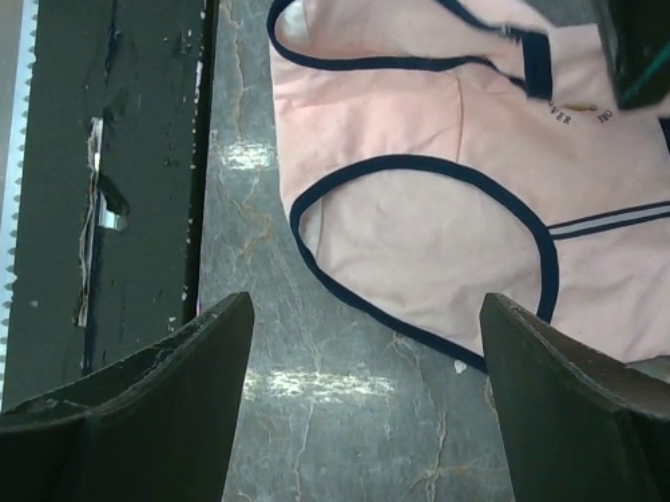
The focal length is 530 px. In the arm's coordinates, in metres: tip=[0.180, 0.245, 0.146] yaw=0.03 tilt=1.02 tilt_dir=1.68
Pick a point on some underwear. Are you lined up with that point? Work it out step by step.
Underwear: pixel (460, 157)
Where the gripper would land if lowered vertically: (402, 313)
Gap right in the image ≈ 0.034 m
Gap up in the image ≈ 0.084 m
Image right, in the arm's axes = (cos(yaw), sin(yaw)) = (cos(0.03), sin(0.03)) = (1.000, 0.030)
Image up, in the arm's axes = (-sin(yaw), cos(yaw)) = (-0.030, 1.000)
Move = gap right * image right + gap up * image up = 0.034 * (1.000, 0.030) + 0.084 * (-0.030, 1.000) = (0.031, 0.085) m
New position = tip + move = (0.180, 0.245) + (0.031, 0.085) = (0.211, 0.330) m
Distance to move = sqrt(0.031^2 + 0.085^2) = 0.090 m
Lined up (within 0.02 m)? 0.090 >= 0.02, so no
